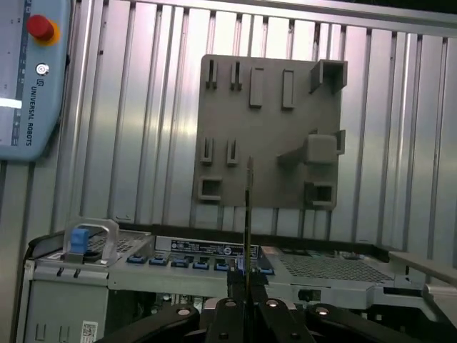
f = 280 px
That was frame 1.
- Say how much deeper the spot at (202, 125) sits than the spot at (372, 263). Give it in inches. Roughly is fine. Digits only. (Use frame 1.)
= 2
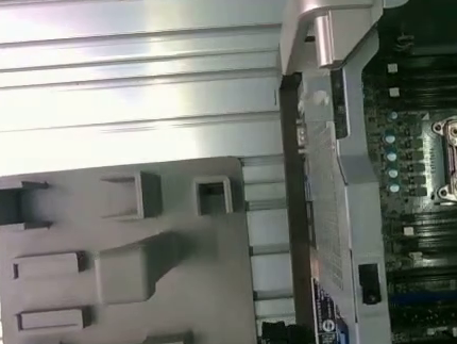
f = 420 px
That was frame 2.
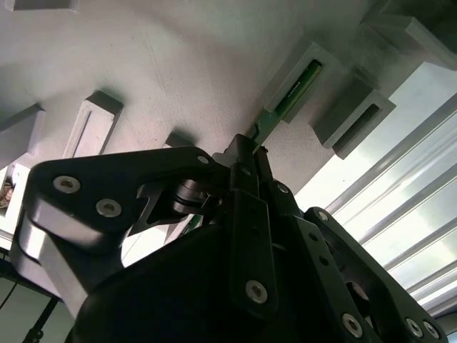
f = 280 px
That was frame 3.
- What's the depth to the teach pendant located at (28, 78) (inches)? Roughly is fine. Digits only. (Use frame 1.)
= 15
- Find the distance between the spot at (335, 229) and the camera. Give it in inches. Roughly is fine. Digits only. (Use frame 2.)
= 9
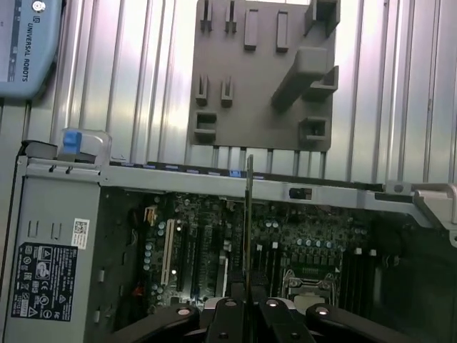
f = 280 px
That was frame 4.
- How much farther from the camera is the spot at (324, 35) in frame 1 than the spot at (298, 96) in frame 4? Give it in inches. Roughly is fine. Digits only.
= 2
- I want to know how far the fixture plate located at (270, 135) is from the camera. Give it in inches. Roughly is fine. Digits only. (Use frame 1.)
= 16
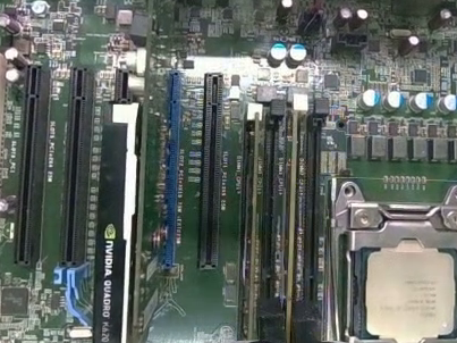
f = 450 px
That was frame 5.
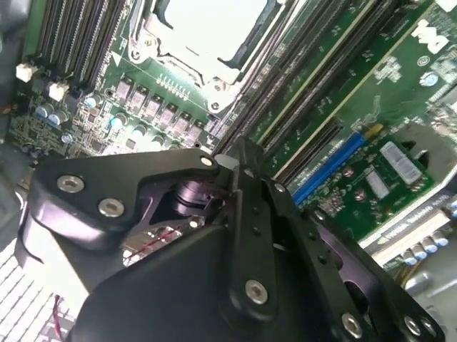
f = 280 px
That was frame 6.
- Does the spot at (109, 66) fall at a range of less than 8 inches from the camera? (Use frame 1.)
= No
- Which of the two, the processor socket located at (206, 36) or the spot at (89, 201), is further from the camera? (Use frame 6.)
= processor socket located at (206, 36)
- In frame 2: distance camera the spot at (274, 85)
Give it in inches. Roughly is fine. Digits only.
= 15
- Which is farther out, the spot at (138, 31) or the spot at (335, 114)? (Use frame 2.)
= spot at (138, 31)
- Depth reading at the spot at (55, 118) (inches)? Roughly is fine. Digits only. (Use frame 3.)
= 7
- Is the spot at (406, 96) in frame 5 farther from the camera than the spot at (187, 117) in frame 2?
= No
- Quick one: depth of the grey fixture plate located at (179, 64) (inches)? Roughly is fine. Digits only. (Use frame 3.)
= 6
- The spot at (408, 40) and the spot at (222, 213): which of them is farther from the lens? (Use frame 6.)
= spot at (408, 40)
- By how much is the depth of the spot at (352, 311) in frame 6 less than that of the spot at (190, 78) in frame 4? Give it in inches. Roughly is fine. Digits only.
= 14
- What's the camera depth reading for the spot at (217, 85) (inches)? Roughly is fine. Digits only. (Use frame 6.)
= 7
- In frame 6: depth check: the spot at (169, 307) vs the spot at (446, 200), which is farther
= spot at (446, 200)
